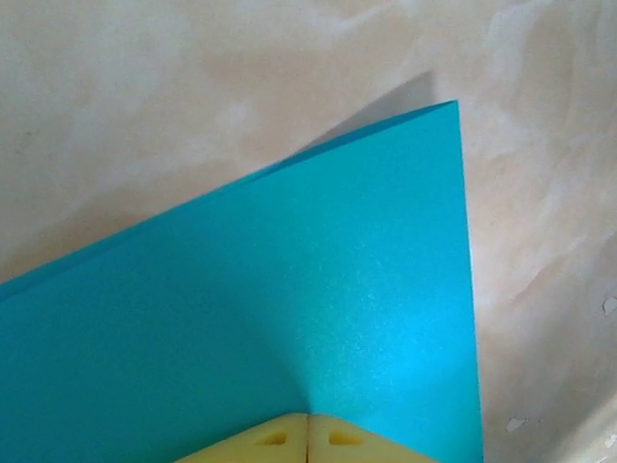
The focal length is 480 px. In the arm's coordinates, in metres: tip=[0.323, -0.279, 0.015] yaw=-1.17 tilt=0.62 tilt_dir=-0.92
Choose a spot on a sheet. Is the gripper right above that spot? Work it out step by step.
Sheet: pixel (287, 298)
Going straight down, the gripper lands at: (303, 436)
Gap right in the picture ≈ -0.005 m
Gap up in the picture ≈ 0.031 m
Picture right, in the arm's axes = (cos(yaw), sin(yaw)) = (cos(-1.17), sin(-1.17)) = (0.390, -0.921)
Picture up, in the arm's axes = (-sin(yaw), cos(yaw)) = (0.921, 0.390)
Move = gap right × picture right + gap up × picture up = -0.005 × (0.390, -0.921) + 0.031 × (0.921, 0.390) = (0.027, 0.017) m
Target = tip + move = (0.323, -0.279) + (0.027, 0.017) = (0.350, -0.262) m
Length of the move = √(0.027² + 0.017²) = 0.032 m
Lined up (within 0.02 m)? 0.032 ≥ 0.02, so no
